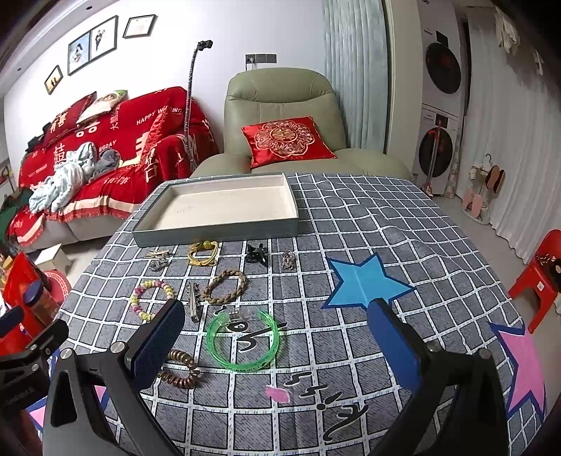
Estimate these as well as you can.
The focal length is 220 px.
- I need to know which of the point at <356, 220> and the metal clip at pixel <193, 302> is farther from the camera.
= point at <356, 220>
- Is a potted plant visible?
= no
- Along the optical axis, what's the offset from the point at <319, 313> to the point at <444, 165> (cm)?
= 123.1
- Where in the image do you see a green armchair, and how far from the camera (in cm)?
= <280, 115>, 116.8 centimeters
